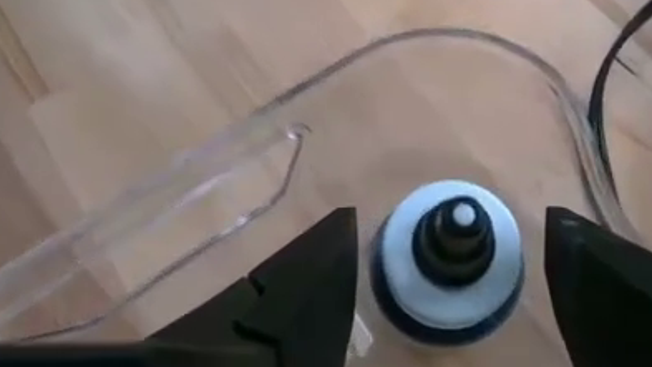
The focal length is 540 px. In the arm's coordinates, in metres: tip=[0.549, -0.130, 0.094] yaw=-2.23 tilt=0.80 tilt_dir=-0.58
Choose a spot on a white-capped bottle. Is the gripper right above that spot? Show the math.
White-capped bottle: pixel (445, 256)
Where the gripper would land: (456, 226)
Error right in the picture: about -0.003 m
Error up in the picture: about -0.007 m
Picture right, in the arm's axes = (cos(yaw), sin(yaw)) = (cos(-2.23), sin(-2.23)) = (-0.612, -0.790)
Picture up, in the arm's axes = (-sin(yaw), cos(yaw)) = (0.790, -0.612)
Move = error right * picture right + error up * picture up = -0.003 * (-0.612, -0.790) + (-0.007) * (0.790, -0.612) = (-0.004, 0.007) m
New position = tip + move = (0.549, -0.130) + (-0.004, 0.007) = (0.545, -0.123) m
Length of the move = sqrt((-0.004)^2 + 0.007^2) = 0.008 m
Lined up (within 0.02 m)? 0.008 < 0.02, so yes
